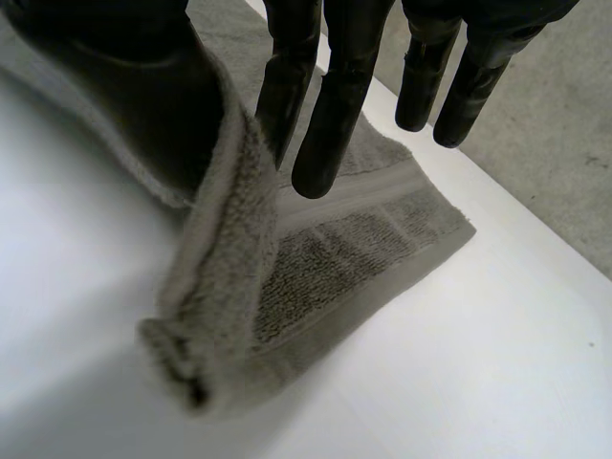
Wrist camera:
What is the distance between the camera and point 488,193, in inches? Somewhere near 21.5 in.
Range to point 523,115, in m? It's about 0.563 m away.
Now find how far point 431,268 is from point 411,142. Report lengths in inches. Just about 10.4 in.
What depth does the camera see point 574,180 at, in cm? About 54.9 cm from the camera.
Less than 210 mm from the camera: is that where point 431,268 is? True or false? False.
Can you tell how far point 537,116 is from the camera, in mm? 553 mm or so.
